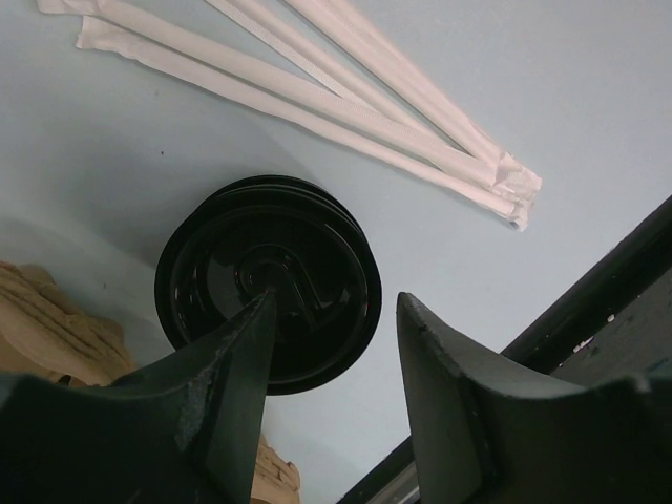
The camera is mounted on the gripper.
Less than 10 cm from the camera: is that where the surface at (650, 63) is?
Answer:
no
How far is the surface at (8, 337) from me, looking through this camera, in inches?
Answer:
Around 5.9 in.
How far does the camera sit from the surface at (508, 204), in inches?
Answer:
8.6 in, roughly.
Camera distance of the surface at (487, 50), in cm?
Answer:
Roughly 19.5 cm from the viewpoint.
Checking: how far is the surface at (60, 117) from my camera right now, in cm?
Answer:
The surface at (60, 117) sits about 17.8 cm away.
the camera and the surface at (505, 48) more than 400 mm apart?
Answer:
no
